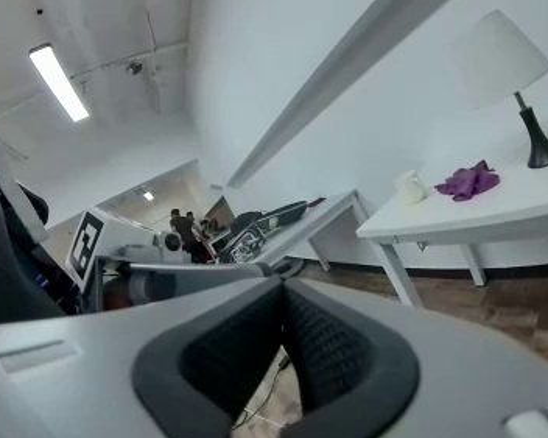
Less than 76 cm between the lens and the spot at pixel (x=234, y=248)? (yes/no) No.
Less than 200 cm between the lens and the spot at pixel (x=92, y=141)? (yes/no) No.
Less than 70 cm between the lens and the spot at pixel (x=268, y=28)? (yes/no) No.
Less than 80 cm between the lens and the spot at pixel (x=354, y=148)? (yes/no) No.
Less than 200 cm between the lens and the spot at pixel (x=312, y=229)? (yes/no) Yes.
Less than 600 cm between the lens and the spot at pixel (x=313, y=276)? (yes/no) Yes.
